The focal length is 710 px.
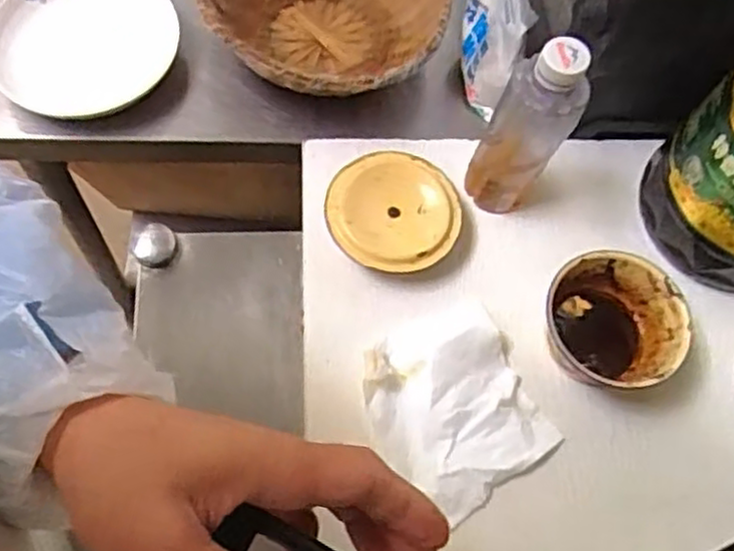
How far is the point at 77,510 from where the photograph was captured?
0.238m

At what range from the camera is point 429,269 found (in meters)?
0.623

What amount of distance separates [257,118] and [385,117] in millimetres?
122

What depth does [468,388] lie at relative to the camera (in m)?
0.579

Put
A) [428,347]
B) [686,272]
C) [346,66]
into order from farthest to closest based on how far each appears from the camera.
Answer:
[346,66] > [686,272] > [428,347]

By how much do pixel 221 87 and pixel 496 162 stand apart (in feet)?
0.946

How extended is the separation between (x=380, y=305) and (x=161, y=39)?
13.53 inches

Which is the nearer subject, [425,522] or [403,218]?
[425,522]

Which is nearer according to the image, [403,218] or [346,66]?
[403,218]

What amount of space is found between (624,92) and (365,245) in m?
0.264

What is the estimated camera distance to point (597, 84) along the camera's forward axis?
25.16 inches

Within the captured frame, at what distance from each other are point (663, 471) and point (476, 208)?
0.851 feet

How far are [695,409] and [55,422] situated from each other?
0.516m

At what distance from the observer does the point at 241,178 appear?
99.6cm

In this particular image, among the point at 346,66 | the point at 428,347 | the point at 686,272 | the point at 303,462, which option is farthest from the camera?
the point at 346,66

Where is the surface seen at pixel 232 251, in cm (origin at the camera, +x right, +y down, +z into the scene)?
(-12.1, -2.1, 63.1)

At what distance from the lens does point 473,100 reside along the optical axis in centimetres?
70.1

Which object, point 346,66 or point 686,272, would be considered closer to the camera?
point 686,272

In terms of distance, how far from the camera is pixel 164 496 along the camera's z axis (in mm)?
234

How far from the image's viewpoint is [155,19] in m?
0.689

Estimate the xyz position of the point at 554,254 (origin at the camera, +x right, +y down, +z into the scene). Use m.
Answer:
(0.161, -0.018, 0.641)

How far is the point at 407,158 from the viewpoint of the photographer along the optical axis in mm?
635

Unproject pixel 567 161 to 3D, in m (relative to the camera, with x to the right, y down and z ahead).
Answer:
(0.185, -0.106, 0.683)
